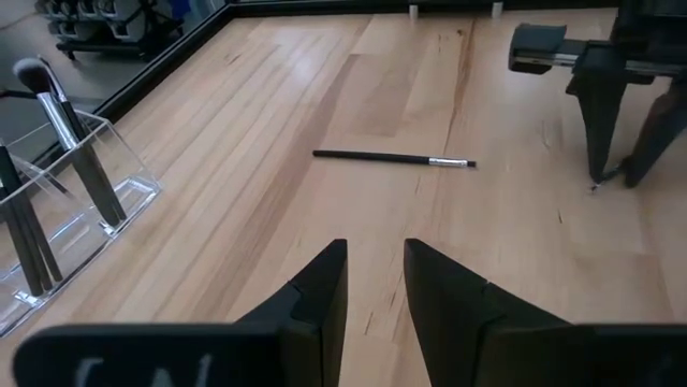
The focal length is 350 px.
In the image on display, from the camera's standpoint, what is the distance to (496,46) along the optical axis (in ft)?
1.298

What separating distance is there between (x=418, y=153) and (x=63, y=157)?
0.926 ft

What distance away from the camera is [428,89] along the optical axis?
14.22 inches

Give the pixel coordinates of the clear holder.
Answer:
(64, 230)

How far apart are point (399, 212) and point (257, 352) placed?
0.772ft

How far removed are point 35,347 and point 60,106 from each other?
321mm

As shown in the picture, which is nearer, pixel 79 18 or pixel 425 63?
pixel 425 63

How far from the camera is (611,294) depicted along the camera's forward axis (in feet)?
0.661

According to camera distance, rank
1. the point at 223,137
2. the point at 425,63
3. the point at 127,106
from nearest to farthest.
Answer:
the point at 223,137
the point at 425,63
the point at 127,106

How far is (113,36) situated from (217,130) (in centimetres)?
278.3

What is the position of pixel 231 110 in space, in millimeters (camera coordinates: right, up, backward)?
(-131, 99, -396)

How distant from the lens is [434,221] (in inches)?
9.99

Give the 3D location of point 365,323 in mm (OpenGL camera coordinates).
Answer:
(12, -77, -213)

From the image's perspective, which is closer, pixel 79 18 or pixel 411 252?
pixel 411 252

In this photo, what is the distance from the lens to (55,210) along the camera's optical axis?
32.1 centimetres

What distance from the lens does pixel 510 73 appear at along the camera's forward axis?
0.359 meters

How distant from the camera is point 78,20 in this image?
2.405 metres

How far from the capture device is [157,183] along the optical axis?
0.329m
